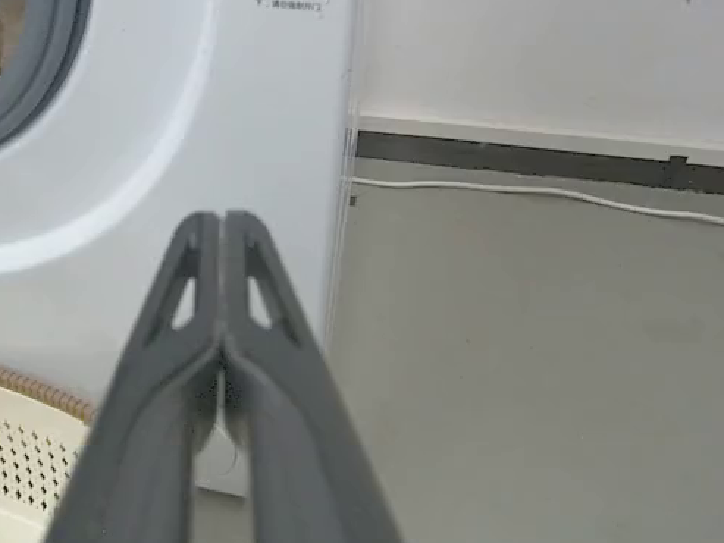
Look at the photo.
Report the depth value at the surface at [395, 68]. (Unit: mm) 900 mm
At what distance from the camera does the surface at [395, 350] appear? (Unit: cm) 76.3 cm
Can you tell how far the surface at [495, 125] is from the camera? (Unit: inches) 37.2 in
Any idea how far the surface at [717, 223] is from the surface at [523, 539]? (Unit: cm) 50.7 cm
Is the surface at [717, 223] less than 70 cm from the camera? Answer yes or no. no
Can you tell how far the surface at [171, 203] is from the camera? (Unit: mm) 386 mm
